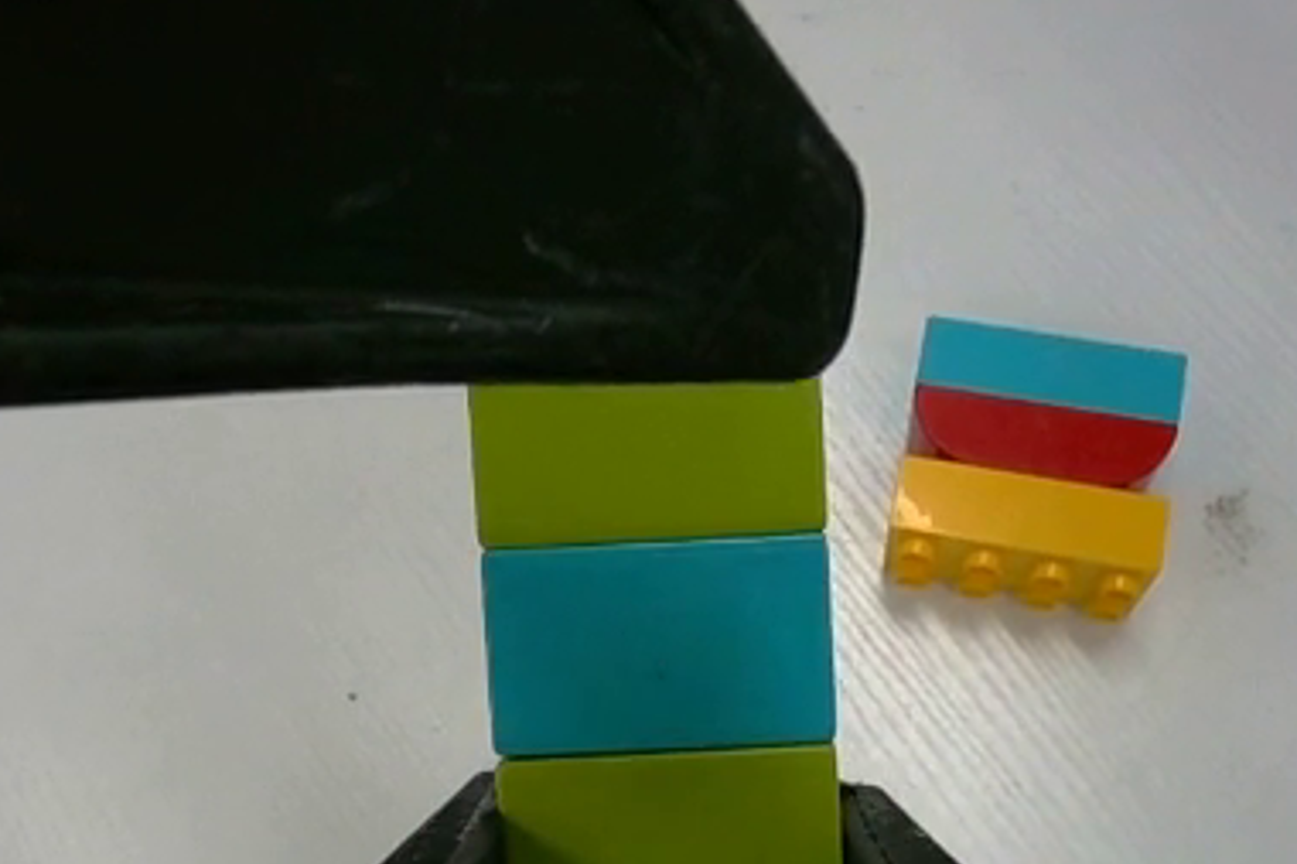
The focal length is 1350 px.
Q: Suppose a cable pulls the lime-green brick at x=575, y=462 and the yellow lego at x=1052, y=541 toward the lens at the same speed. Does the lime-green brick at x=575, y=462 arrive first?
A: yes
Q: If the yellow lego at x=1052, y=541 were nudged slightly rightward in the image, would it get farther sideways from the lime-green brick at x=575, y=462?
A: yes
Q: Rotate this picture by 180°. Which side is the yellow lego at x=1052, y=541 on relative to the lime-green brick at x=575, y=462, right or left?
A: left
